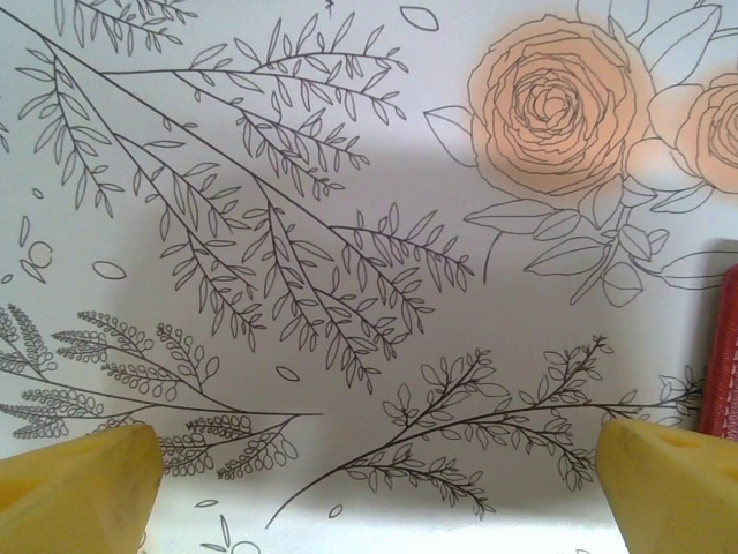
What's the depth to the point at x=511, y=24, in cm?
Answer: 9.8 cm
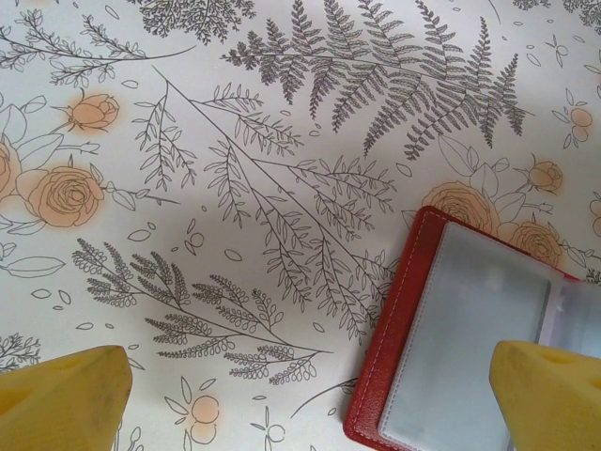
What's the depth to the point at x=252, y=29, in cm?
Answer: 18.1 cm
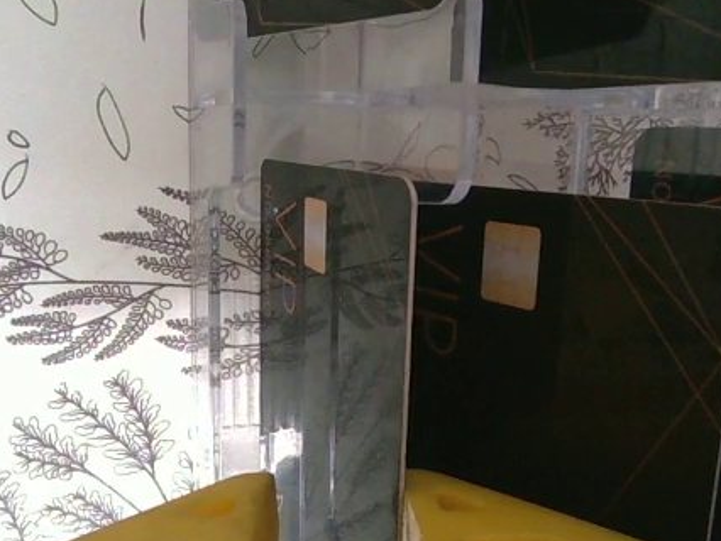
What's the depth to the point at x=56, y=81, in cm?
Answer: 11.2 cm
